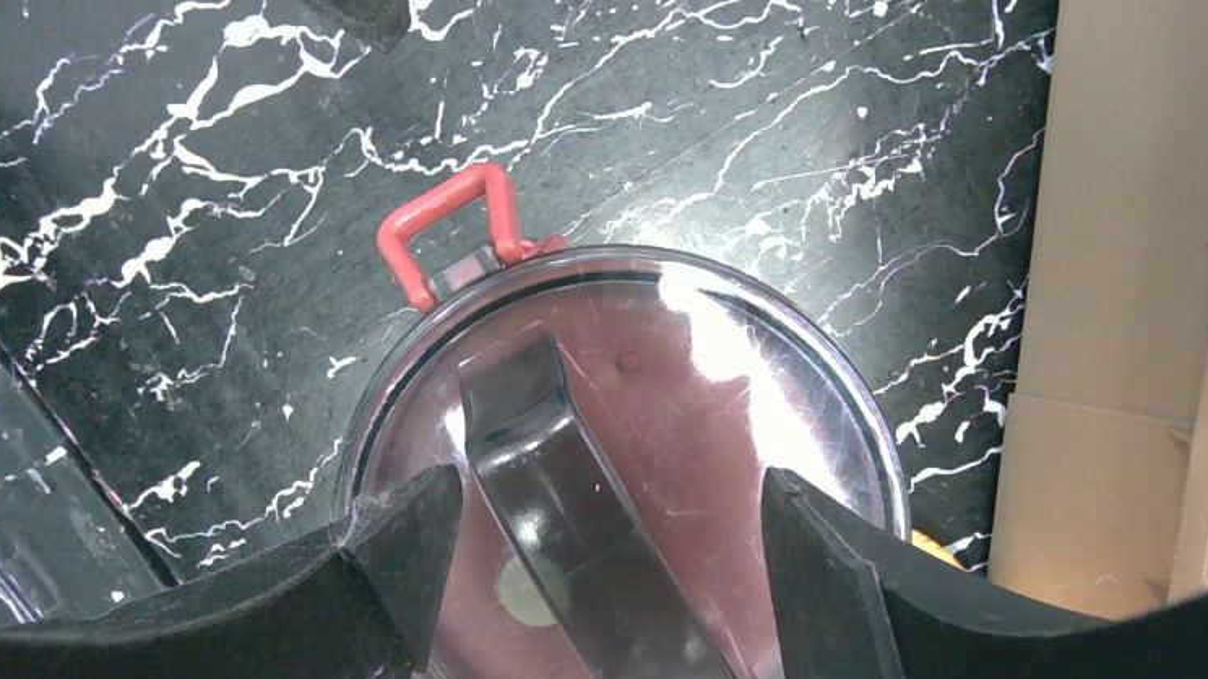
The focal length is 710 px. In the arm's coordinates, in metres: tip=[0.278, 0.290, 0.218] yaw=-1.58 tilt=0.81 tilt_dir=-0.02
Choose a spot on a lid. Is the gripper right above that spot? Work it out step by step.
Lid: at (614, 377)
Going straight down, the gripper lands at: (605, 480)
Gap right in the image ≈ 0.002 m
Gap up in the image ≈ 0.021 m
Image right, in the arm's axes = (cos(yaw), sin(yaw)) = (cos(-1.58), sin(-1.58)) = (-0.009, -1.000)
Image up, in the arm's axes = (-sin(yaw), cos(yaw)) = (1.000, -0.009)
Move = gap right * image right + gap up * image up = 0.002 * (-0.009, -1.000) + 0.021 * (1.000, -0.009) = (0.021, -0.002) m
New position = tip + move = (0.278, 0.290) + (0.021, -0.002) = (0.299, 0.288) m
Distance to move = sqrt(0.021^2 + (-0.002)^2) = 0.021 m
Lined up (within 0.02 m)? 0.021 >= 0.02, so no
